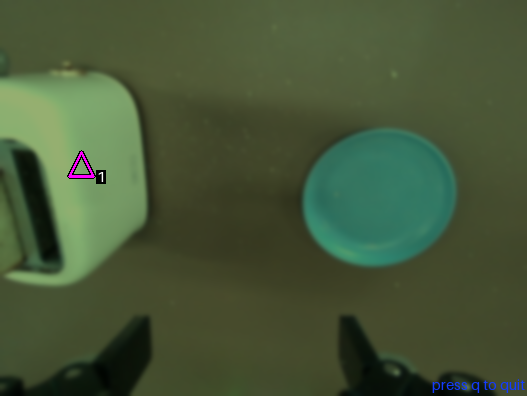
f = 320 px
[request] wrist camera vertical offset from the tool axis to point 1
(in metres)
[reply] That's 0.085 meters up, gripper frame.
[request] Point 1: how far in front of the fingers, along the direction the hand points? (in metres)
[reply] Roughly 0.161 meters.
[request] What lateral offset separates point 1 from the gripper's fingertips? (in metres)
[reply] Something like 0.174 meters left.
